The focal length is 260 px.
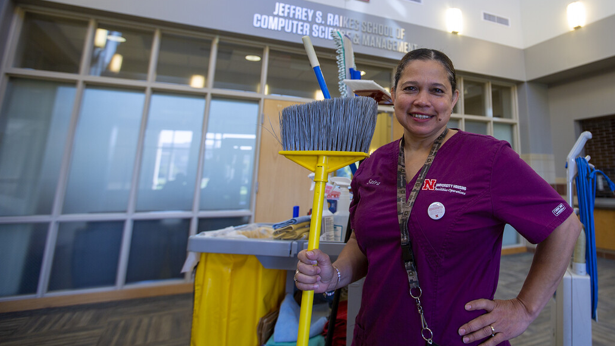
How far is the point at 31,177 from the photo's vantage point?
2462 millimetres

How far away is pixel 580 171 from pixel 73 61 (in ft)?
14.1

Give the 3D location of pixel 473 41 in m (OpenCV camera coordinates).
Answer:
(2.45, -1.95, 3.86)

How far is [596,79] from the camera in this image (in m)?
3.87

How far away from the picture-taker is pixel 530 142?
4.20 m

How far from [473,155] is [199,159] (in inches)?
109

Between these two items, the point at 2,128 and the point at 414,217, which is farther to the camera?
the point at 2,128

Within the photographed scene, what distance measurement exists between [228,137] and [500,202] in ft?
9.31

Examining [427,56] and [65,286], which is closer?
[427,56]

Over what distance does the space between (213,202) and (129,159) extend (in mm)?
960

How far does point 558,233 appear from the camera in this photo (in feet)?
1.89

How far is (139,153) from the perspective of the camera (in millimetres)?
2714

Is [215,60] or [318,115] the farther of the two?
[215,60]

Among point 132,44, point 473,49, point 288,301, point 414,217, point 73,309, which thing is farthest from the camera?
point 473,49

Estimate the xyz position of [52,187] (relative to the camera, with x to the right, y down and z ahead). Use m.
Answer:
(-2.47, 0.14, 2.49)

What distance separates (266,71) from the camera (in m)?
3.18

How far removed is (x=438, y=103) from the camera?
0.67 meters

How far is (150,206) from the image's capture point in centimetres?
273

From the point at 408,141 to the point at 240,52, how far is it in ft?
9.78

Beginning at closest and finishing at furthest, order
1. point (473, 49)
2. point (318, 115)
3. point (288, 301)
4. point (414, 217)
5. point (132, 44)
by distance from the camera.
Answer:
point (414, 217) < point (318, 115) < point (288, 301) < point (132, 44) < point (473, 49)

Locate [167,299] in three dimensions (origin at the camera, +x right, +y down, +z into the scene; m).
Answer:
(-1.40, 1.27, 2.58)

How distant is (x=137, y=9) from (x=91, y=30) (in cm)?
55

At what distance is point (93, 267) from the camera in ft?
8.32
